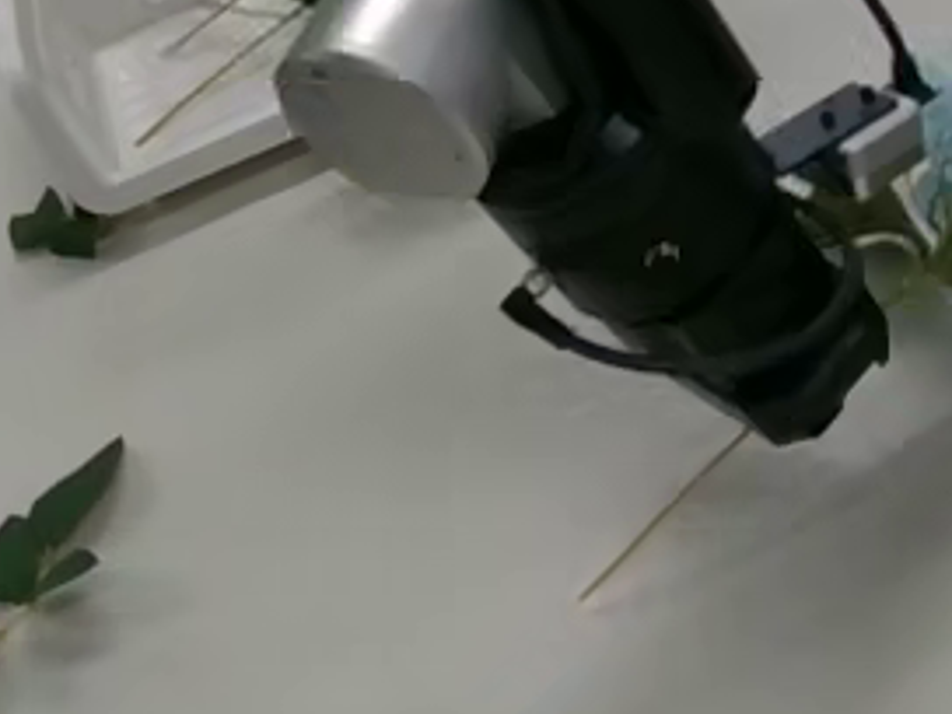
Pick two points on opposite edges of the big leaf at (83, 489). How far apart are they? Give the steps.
True size ≈ 6.0 cm
Opposite edges: (36, 537), (125, 448)
Size in the image = √((125 − 36)² + (537 − 448)²) = 126 px
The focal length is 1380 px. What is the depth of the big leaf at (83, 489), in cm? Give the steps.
Distance from the camera = focal length × true size / size in the image = 1380 × 6.0 / 126 = 65.7 cm
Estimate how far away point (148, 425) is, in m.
0.711
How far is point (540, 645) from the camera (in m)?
0.555
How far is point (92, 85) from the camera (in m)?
0.943
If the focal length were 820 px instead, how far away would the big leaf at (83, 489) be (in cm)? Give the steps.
Distance from the camera = focal length × true size / size in the image = 820 × 6.0 / 126 = 39.0 cm
